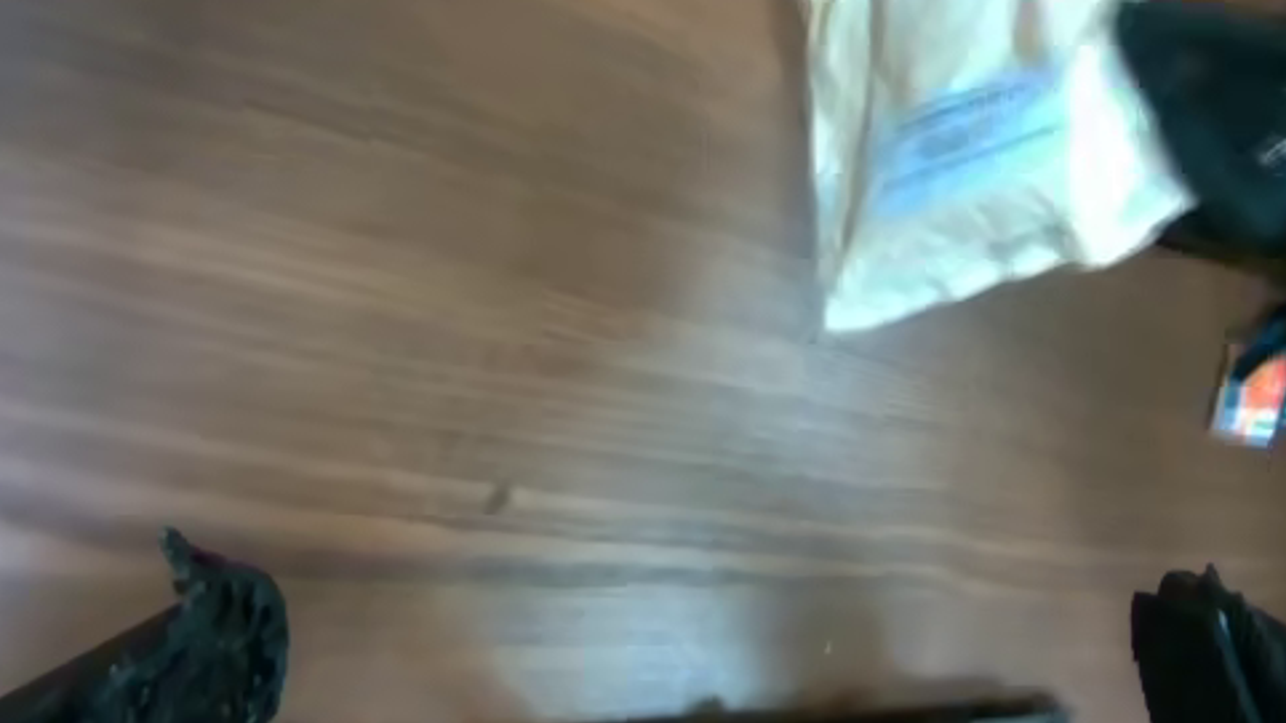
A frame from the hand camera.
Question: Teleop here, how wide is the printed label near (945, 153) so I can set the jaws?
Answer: approximately 3.2 cm

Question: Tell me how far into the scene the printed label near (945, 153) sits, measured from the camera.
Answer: approximately 28.0 cm

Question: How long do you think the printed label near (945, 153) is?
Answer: approximately 6.6 cm

